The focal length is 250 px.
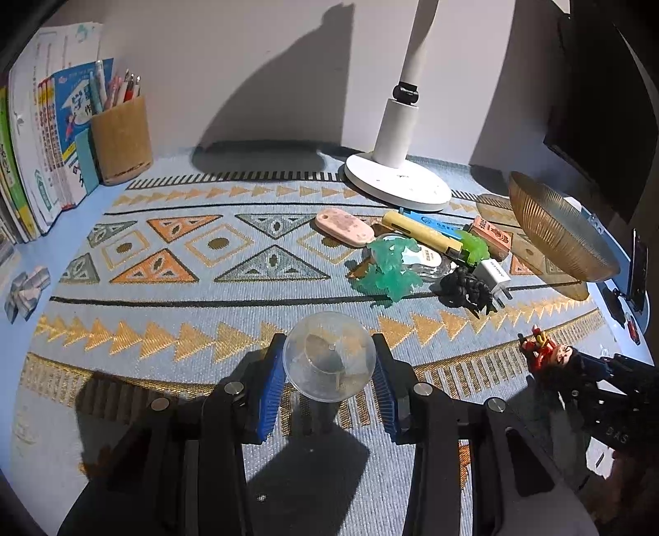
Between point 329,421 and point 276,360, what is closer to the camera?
point 276,360

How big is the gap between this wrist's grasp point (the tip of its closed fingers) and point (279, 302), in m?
0.053

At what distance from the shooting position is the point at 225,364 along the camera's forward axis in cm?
13.2

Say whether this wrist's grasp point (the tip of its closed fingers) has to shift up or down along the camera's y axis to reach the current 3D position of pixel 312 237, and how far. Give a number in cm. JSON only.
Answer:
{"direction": "up", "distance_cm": 6.8}

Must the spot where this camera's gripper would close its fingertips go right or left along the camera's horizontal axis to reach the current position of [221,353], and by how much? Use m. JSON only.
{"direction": "left", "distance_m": 0.062}

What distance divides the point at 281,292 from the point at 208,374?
0.250ft

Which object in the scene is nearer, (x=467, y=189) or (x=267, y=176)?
(x=267, y=176)

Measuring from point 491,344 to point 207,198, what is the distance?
1.018ft

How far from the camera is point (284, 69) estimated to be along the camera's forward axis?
277 mm

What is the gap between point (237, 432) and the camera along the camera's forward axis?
6.1cm

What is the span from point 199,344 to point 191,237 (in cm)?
11.1

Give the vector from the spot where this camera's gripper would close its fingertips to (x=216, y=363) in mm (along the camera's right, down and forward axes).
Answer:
(-64, 17, 1)

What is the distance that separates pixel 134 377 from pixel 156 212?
0.184 metres

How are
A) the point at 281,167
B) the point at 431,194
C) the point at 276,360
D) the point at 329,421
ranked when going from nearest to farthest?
the point at 276,360 → the point at 329,421 → the point at 431,194 → the point at 281,167

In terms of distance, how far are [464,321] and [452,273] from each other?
0.041 m

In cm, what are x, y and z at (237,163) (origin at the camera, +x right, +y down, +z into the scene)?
(-12.7, -15.9, 32.0)

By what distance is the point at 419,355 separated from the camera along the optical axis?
155 mm

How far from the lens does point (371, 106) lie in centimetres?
33.7

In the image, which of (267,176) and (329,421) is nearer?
(329,421)

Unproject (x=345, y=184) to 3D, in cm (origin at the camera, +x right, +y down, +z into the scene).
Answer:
(2.4, -11.6, 30.9)

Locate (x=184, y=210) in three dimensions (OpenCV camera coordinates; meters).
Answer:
(-0.149, -0.067, 0.230)

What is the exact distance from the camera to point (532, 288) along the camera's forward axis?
22.4 centimetres

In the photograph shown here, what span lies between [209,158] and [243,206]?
0.160 metres

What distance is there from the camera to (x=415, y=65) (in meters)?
0.234

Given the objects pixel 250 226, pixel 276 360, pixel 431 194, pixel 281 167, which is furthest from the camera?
pixel 281 167

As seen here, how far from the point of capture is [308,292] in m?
0.180

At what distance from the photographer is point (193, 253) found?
0.190 metres
